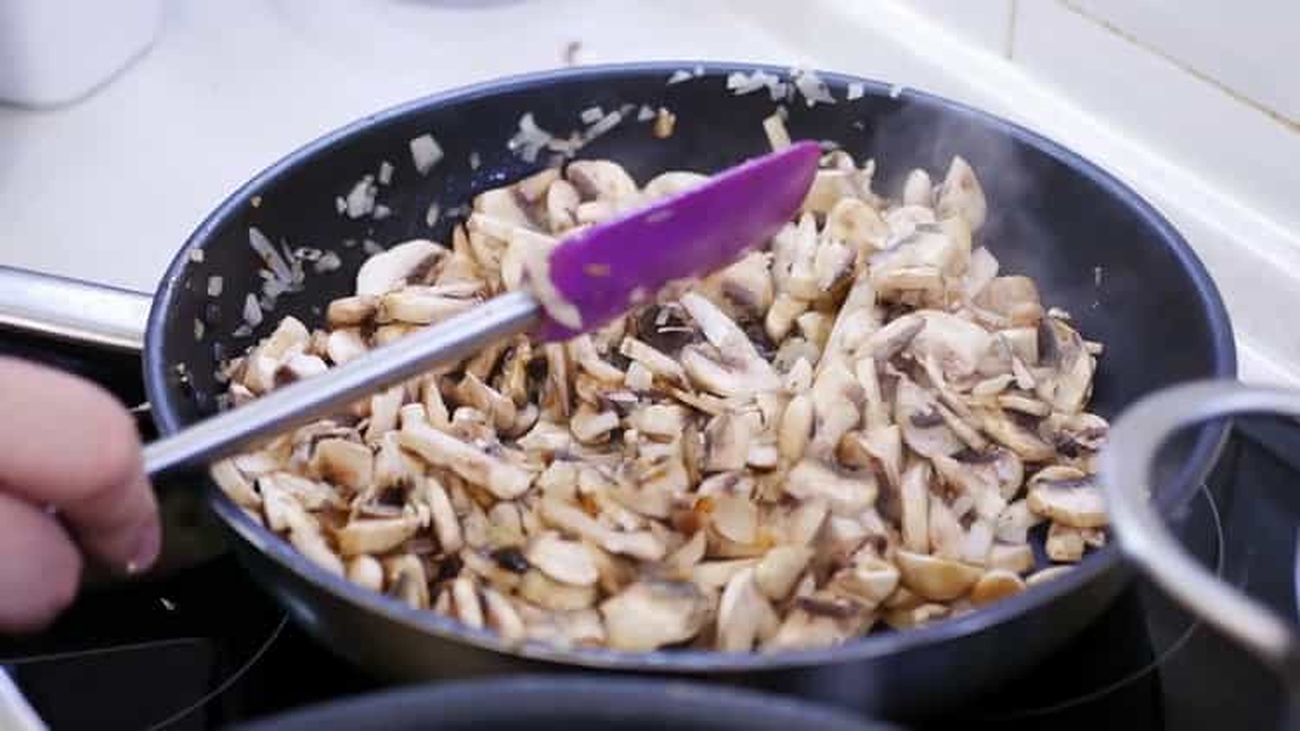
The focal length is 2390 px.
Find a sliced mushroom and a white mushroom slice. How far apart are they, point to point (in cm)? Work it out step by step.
Sliced mushroom: at (654, 615), depth ≈ 57.9 cm
White mushroom slice: at (465, 459), depth ≈ 63.4 cm
Gap across the image ≈ 6.1 cm
Depth gap = 63.4 - 57.9 = 5.5 cm
Total distance = √(gap across the image² + depth gap²) = √(6.1² + 5.5²) = 8.2 cm
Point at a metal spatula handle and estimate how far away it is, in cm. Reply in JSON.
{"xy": [342, 385], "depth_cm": 57.2}
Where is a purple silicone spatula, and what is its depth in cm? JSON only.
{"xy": [555, 304], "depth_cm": 60.5}
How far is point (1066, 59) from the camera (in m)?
0.791
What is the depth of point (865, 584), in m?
0.592
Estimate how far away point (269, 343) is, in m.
0.687
